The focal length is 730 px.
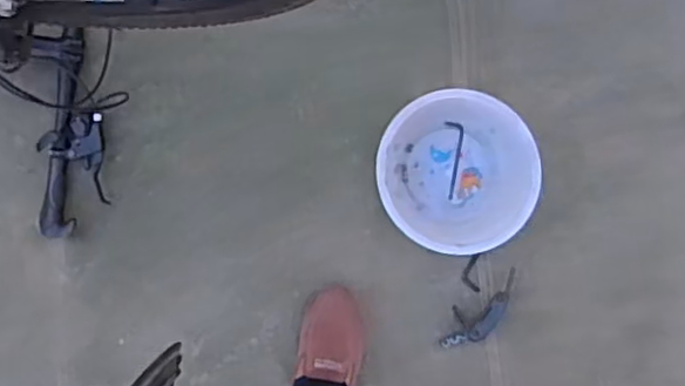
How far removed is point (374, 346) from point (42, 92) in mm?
662

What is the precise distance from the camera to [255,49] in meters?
1.169

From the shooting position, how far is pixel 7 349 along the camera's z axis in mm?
1152

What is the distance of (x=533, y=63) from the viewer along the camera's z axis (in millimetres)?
1255

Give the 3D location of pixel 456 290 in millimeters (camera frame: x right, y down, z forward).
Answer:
(188, 157, 1248)

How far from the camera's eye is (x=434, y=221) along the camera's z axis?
120.6cm

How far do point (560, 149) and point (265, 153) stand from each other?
0.513m

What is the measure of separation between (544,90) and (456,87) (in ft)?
0.589

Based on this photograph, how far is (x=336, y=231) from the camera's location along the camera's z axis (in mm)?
1213

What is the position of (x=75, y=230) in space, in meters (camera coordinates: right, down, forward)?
(-0.423, 0.057, 1.156)

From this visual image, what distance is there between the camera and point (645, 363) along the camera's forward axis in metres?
1.289

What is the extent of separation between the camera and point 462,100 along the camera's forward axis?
1191mm

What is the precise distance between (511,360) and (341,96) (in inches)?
20.73

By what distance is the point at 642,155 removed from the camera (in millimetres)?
1298

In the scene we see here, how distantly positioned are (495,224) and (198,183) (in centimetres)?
48.2

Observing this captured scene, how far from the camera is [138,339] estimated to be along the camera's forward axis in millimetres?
1182

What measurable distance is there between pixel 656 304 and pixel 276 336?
65.1cm

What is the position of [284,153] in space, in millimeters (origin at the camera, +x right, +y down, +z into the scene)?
(-96, -68, 1195)
